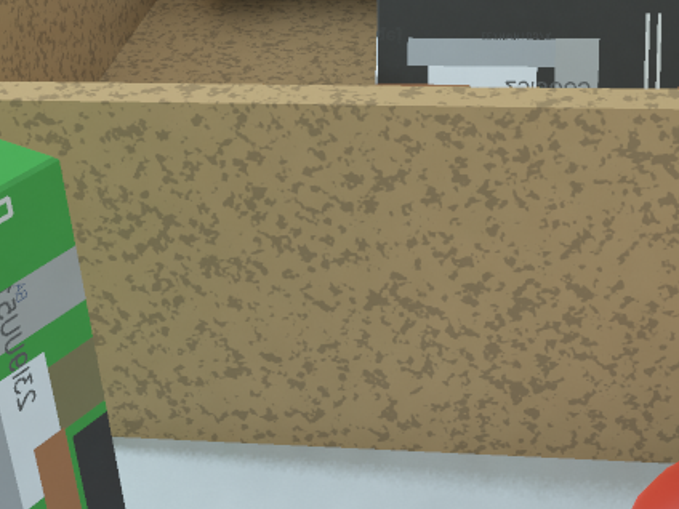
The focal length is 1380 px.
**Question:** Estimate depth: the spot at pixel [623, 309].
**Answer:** 39.4 cm

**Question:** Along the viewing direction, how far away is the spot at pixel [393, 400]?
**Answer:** 42.5 cm

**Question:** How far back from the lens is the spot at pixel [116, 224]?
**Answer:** 40.6 cm

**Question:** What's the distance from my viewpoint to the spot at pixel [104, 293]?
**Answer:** 42.0 cm

